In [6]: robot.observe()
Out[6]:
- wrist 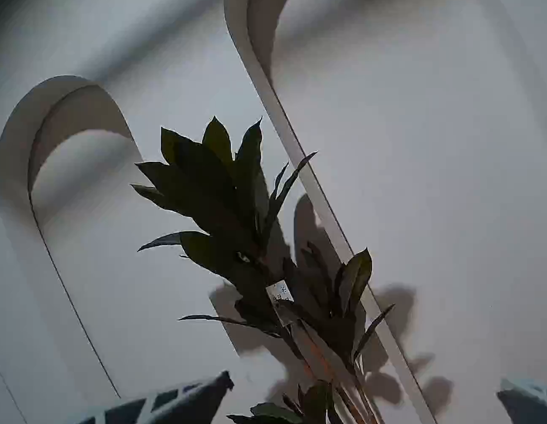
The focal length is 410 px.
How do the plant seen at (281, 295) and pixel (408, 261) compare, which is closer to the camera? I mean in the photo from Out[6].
the plant seen at (281, 295)
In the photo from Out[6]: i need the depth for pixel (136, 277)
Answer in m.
roughly 1.8 m
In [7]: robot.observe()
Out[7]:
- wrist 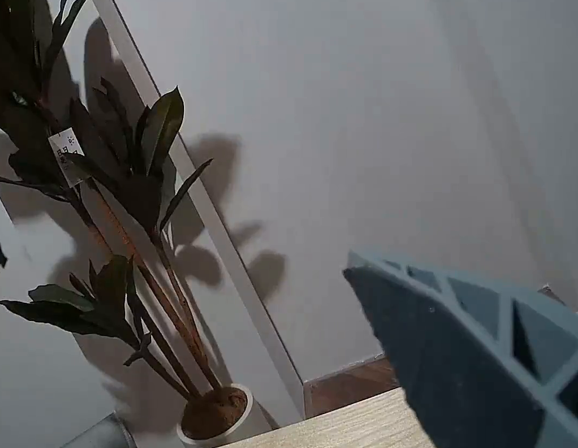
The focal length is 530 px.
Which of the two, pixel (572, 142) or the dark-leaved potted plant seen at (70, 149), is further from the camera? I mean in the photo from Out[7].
pixel (572, 142)
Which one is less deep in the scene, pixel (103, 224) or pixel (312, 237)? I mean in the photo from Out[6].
pixel (312, 237)
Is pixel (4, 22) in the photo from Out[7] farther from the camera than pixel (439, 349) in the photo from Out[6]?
no
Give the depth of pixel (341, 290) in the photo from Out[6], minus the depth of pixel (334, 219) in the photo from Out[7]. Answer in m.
-0.3 m
